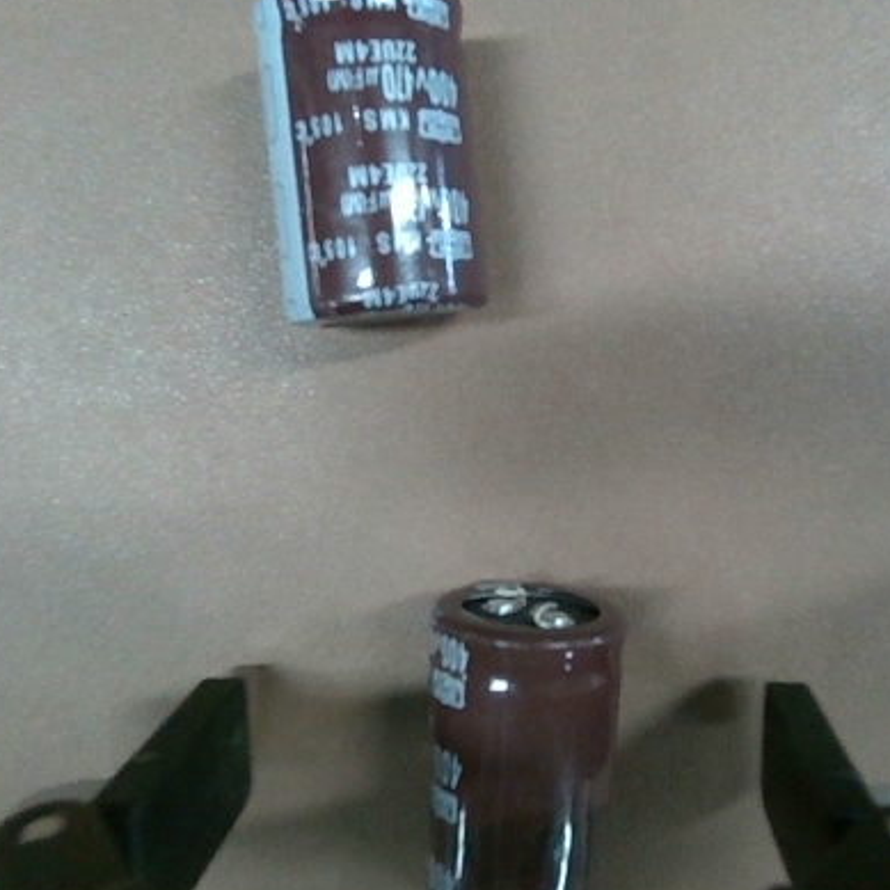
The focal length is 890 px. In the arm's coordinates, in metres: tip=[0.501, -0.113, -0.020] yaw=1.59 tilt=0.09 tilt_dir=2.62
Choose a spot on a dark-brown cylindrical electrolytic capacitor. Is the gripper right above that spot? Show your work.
Dark-brown cylindrical electrolytic capacitor: pixel (525, 655)
Going straight down, the gripper lands at: (505, 731)
Gap right in the image ≈ 0.005 m
Gap up in the image ≈ 0.027 m
Image right, in the arm's axes = (cos(yaw), sin(yaw)) = (cos(1.59), sin(1.59)) = (-0.019, 1.000)
Image up, in the arm's axes = (-sin(yaw), cos(yaw)) = (-1.000, -0.019)
Move = gap right × image right + gap up × image up = 0.005 × (-0.019, 1.000) + 0.027 × (-1.000, -0.019) = (-0.027, 0.004) m
Goal = tip + move = (0.501, -0.113) + (-0.027, 0.004) = (0.474, -0.109) m
Length of the move = √((-0.027)² + 0.004²) = 0.027 m
Lined up (within 0.02 m)? 0.027 ≥ 0.02, so no
